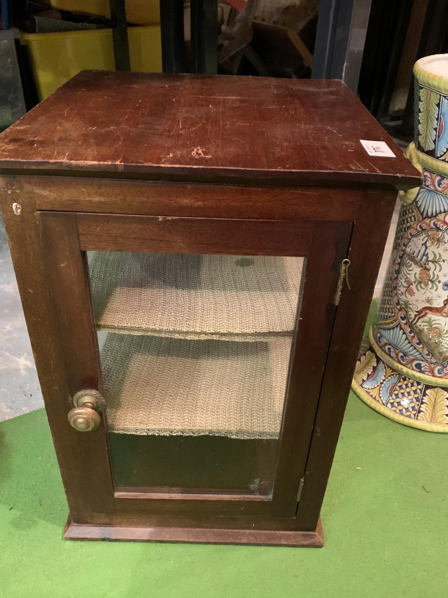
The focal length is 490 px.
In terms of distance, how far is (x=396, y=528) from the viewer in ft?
3.37

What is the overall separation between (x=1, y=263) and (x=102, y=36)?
0.91 meters

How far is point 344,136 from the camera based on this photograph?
0.68 metres

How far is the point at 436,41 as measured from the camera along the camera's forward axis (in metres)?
2.32

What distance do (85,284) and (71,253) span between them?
0.17 feet

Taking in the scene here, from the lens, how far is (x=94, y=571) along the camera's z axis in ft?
3.07

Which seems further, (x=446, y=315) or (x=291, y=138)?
(x=446, y=315)

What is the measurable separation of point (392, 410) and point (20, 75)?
5.67ft

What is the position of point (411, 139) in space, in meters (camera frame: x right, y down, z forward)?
(0.95, -0.81, 2.47)

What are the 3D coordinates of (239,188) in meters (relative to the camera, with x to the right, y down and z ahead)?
(0.02, -0.14, 0.60)

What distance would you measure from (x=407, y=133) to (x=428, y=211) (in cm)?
171

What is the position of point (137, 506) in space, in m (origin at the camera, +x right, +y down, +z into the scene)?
(-0.17, 0.40, 0.95)

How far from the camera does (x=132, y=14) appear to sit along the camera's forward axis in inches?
72.8

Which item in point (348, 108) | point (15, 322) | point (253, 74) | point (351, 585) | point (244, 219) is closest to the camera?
point (244, 219)

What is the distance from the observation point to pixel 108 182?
1.94ft

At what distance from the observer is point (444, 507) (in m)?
1.07

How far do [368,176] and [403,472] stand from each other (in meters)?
0.83

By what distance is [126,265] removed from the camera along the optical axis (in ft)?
2.51

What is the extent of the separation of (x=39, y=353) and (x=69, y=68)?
1458mm

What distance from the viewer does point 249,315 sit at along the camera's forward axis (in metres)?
0.78

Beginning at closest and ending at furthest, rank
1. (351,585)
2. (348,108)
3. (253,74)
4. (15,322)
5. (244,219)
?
1. (244,219)
2. (348,108)
3. (351,585)
4. (15,322)
5. (253,74)

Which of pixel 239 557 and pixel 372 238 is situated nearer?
pixel 372 238

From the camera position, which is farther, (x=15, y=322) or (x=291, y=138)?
(x=15, y=322)
